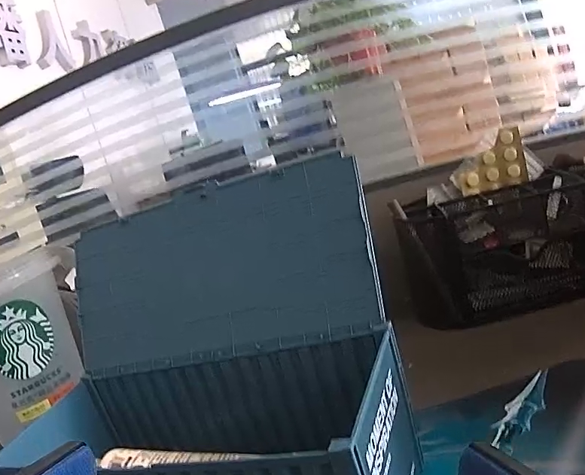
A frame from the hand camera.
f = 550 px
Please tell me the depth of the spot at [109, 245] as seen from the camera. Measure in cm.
About 37.1 centimeters from the camera.
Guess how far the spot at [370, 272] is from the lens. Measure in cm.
About 29.9 centimeters.
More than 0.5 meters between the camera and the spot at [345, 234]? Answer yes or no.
no
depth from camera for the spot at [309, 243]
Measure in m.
0.316 meters.
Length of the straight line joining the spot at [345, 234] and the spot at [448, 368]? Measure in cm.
18.2 centimeters or so.
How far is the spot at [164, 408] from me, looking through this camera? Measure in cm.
The depth is 34.5 centimeters.
